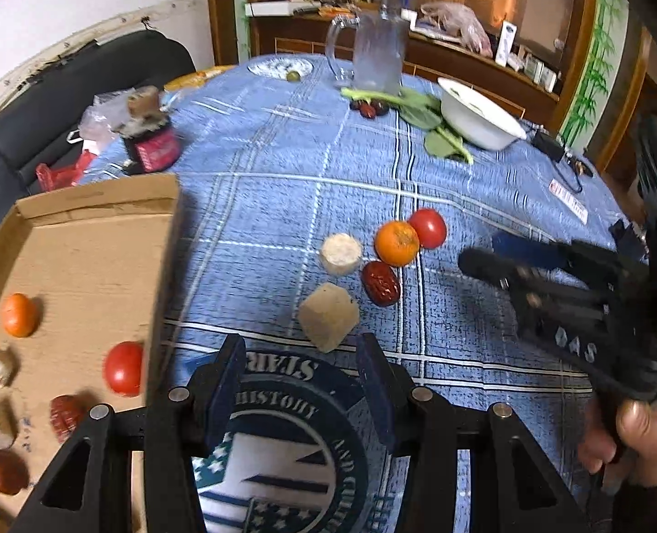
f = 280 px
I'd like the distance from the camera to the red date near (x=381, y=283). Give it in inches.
6.9 in

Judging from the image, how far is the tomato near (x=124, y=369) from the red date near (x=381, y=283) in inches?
6.2 in

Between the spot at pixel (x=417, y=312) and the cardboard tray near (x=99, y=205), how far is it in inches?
10.8 in

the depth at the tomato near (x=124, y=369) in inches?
4.4 in

